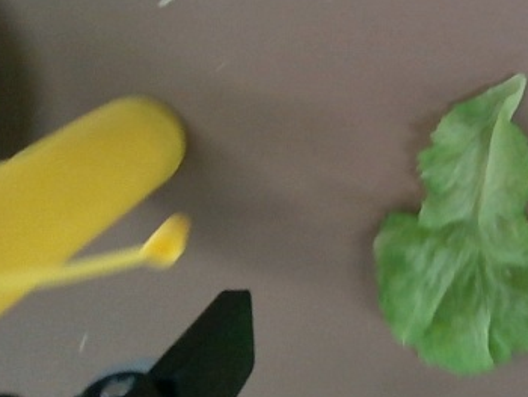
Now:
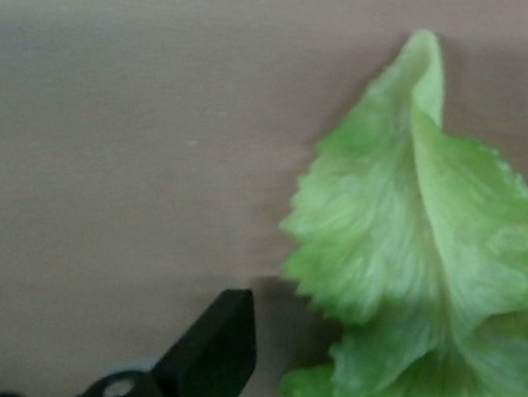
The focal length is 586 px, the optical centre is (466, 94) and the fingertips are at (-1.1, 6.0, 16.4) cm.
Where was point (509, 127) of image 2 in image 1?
out of view
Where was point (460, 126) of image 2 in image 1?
[519, 121]
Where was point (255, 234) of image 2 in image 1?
[408, 137]
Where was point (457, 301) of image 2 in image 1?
[484, 199]
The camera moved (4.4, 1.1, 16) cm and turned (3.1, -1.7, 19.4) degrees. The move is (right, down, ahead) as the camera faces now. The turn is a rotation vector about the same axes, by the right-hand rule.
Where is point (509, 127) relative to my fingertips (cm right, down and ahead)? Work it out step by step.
Match in image 1: out of view, so can't triangulate
Estimated depth ≈ 14.8 cm
Right of the camera = (x − centre x) × depth / focal length = (509 − 466) × 14.8 / 586 = 1.1 cm
Down from the camera = (y − centre y) × depth / focal length = (127 − 94) × 14.8 / 586 = 0.8 cm
Offset = (right, down, depth) − fingertips = (1.1, 0.8, 14.8) − (-1.1, 6.0, 16.4) = (2.2, -5.2, -1.6) cm
Between the fingers? no
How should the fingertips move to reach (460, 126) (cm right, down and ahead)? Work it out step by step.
Match in image 1: (519, 121)
Lens distortion: small
Corrected for the turn = (519, 121) rotated by (-3.1, 1.7, -19.4) degrees = (548, 130)
Disparity in x = 548 − 460 = 88 px
Pixels from centre = 548 − 466 = 82 px
Depth = (focal length × move right − pixels from centre × move ahead) / disparity = (586 × 4.4 − 82 × 16) / 88 = (2578.4 − 1312) / 88 = 1266.4 / 88 = 14.4 cm
Right of the camera = (x − centre x) × depth / focal length = (460 − 466) × 14.4 / 586 = -0.1 cm
Down from the camera = (y − centre y) × depth / focal length = (126 − 94) × 14.4 / 586 = 0.8 cm
Offset = (right, down, depth) − fingertips = (-0.1, 0.8, 14.4) − (-1.1, 6.0, 16.4) = (1.0, -5.2, -2.0) cm
Between the fingers? no
